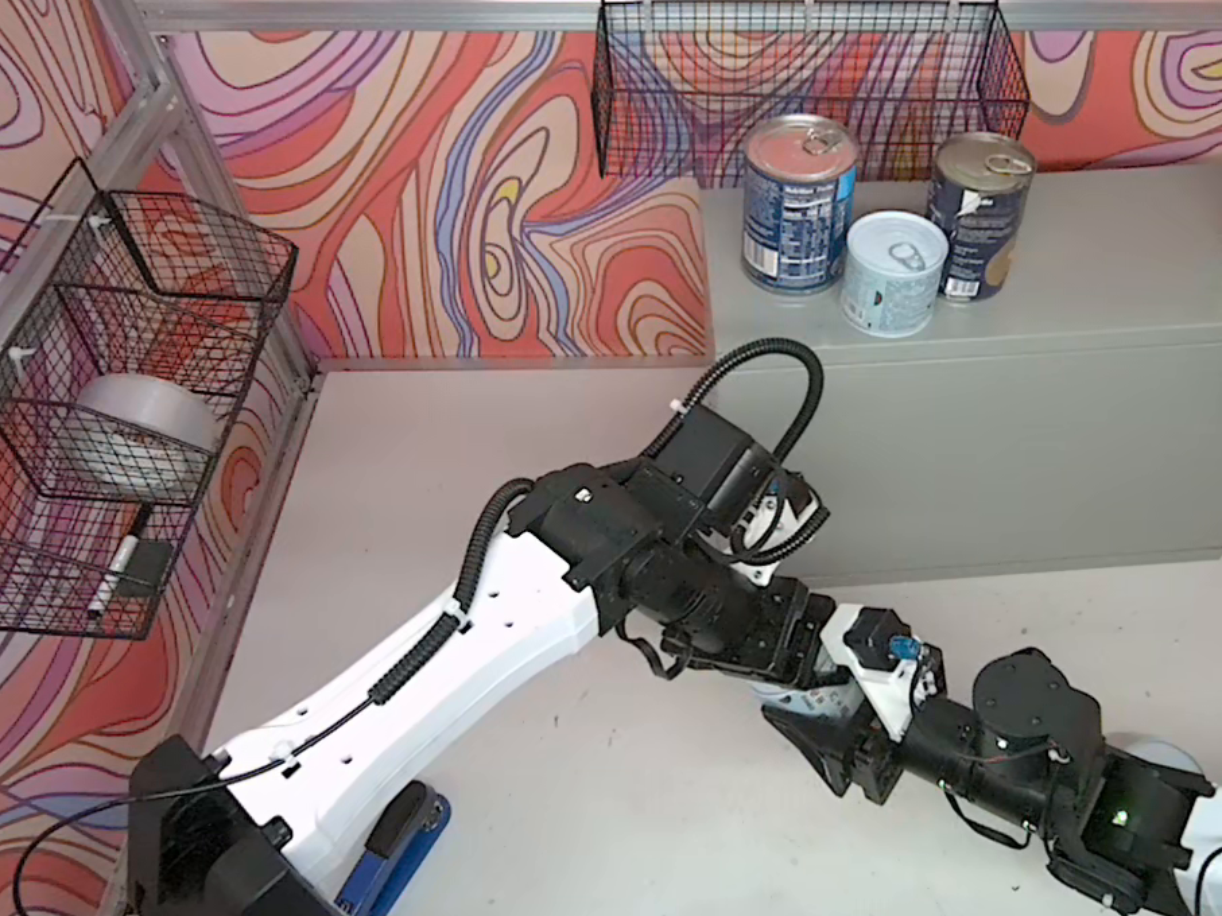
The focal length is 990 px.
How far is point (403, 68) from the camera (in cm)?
99.0
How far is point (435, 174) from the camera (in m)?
1.09
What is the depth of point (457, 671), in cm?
46.4
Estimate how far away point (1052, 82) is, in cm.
101.5
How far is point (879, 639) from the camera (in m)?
0.61
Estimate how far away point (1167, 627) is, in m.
1.00
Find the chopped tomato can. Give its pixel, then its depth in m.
(981, 181), 0.731 m
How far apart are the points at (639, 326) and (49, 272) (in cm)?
63.3
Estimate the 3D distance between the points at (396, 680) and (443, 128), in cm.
75.8
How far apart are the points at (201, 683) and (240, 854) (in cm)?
69.1
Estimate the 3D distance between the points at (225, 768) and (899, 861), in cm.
59.5
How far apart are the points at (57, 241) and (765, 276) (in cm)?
56.7
